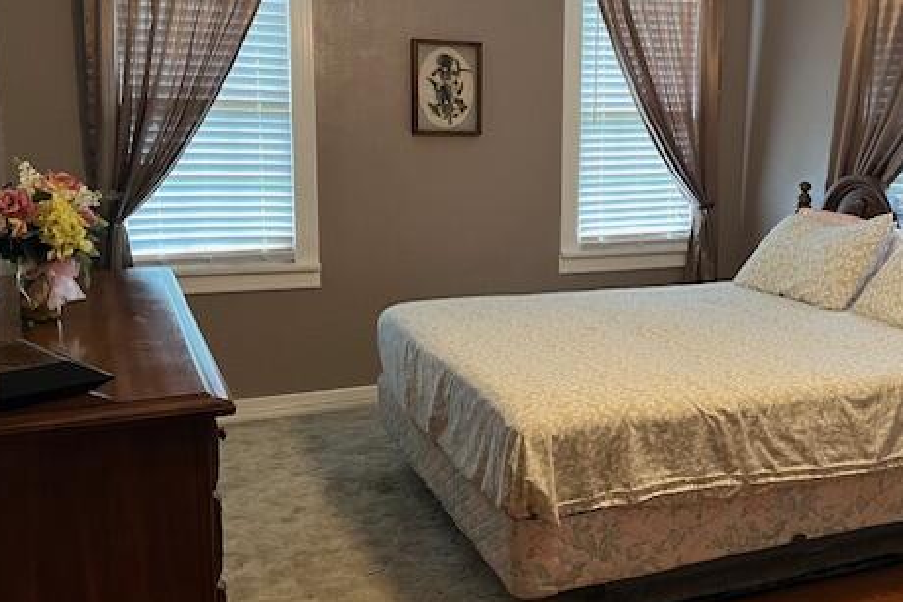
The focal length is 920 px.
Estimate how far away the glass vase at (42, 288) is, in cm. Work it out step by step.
Opposite edges: (39, 262), (39, 322)
Real size ≈ 15.9 cm
Size in pixels = 322 - 262 = 60 px
Distance = focal length * real size / size in pixels = 920 * 15.9 / 60 = 243.8 cm
